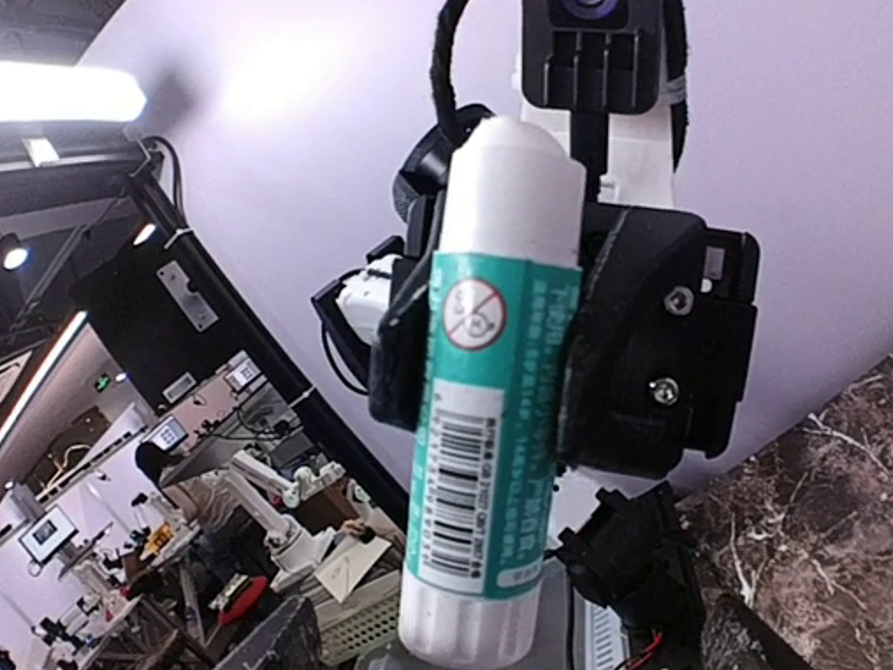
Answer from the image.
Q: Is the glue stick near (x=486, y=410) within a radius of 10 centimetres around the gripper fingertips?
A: Yes.
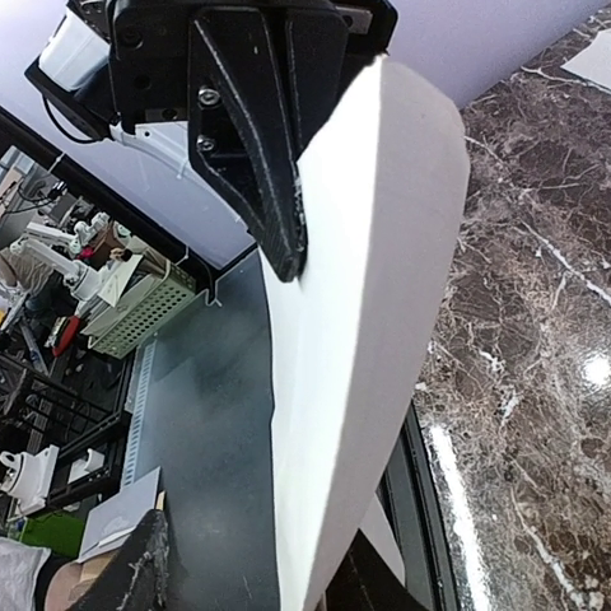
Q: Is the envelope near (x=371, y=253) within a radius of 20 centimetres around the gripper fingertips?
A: Yes.
